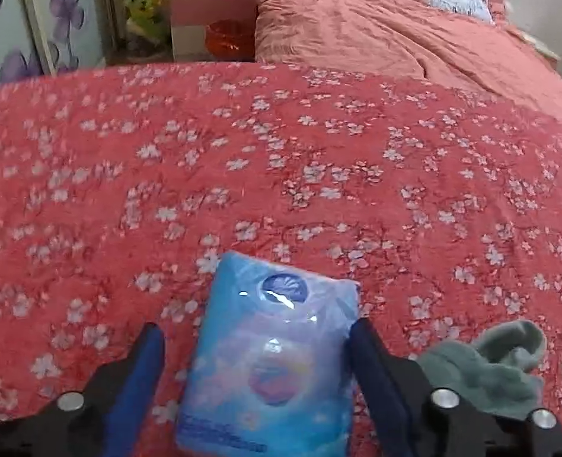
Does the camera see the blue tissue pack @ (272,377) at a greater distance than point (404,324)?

Nope

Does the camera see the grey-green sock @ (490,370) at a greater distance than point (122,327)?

Nope

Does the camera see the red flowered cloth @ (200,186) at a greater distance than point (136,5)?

Nope

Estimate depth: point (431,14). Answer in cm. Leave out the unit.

138.4

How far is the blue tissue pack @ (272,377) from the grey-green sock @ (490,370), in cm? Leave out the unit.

6.9

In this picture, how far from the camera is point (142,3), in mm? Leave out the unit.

1513

